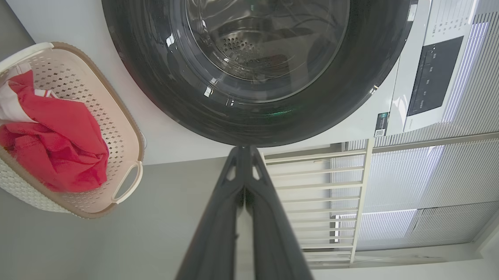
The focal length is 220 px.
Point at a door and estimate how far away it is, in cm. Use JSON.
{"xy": [381, 51], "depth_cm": 35.4}
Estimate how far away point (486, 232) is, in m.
2.268
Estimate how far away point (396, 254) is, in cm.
253.0
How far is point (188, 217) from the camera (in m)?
1.023
